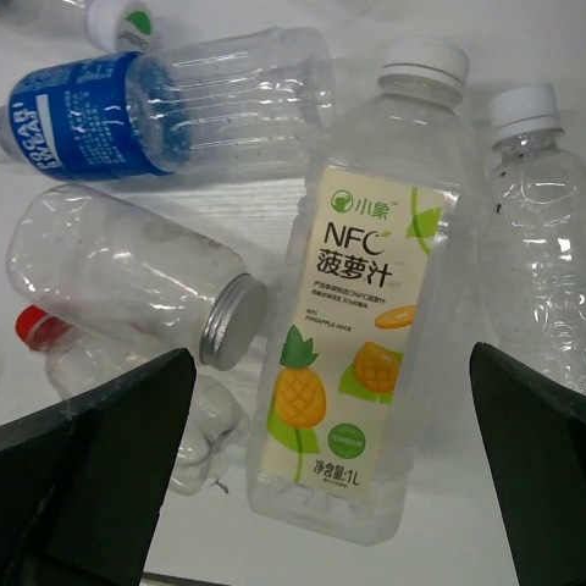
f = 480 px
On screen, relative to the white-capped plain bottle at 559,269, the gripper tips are lower.
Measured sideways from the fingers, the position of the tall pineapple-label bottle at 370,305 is 0.015 m right.
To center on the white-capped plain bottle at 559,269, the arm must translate right.
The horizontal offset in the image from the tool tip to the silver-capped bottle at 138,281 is 0.105 m left.
